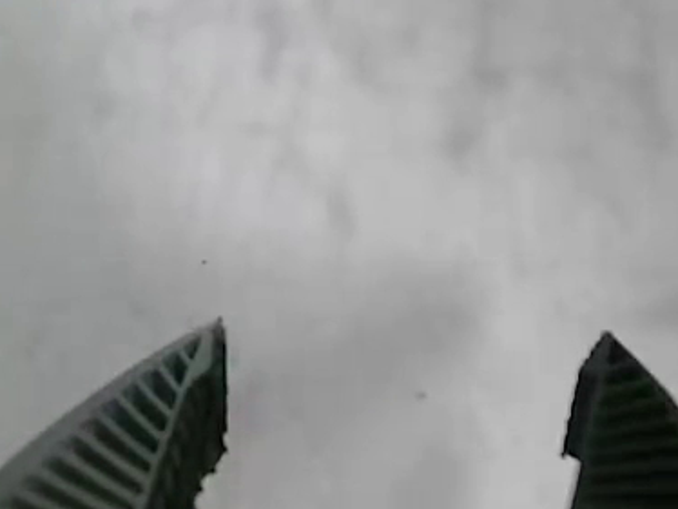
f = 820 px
Q: Camera-to-point (x=562, y=134) range?
a) 9.8 centimeters
b) 15.8 centimeters
A: b
Q: what is distance between point (x=55, y=115) and point (x=628, y=433)
a) 13.5 centimeters
b) 8.2 centimeters
c) 22.2 centimeters
d) 36.6 centimeters
A: a
Q: Distance of point (x=399, y=37) from the lens?
a) 11.7 centimeters
b) 16.7 centimeters
A: b
